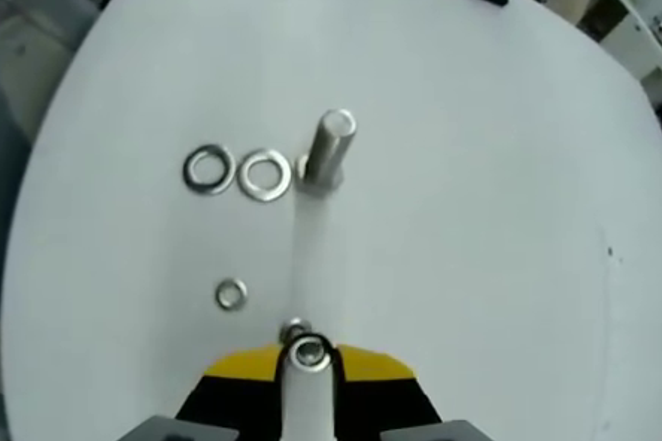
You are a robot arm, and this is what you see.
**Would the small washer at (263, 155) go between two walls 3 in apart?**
Yes.

